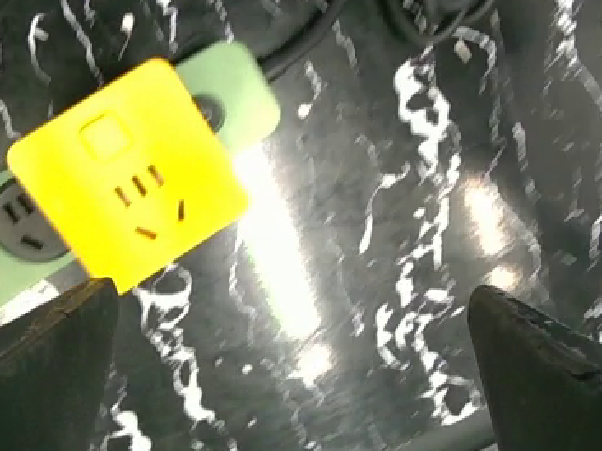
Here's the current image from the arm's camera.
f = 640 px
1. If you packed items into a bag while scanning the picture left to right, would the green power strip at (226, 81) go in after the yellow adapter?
yes
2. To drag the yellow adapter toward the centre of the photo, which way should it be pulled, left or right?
right
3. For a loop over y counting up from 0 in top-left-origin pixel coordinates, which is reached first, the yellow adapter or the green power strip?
the green power strip
